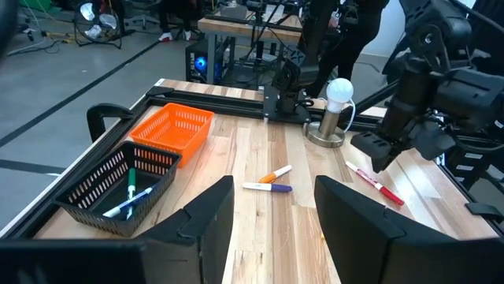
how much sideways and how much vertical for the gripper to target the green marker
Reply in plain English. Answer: The move is 209 millimetres left and 154 millimetres down.
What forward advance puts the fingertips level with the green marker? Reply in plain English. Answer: 266 millimetres in the pointing direction.
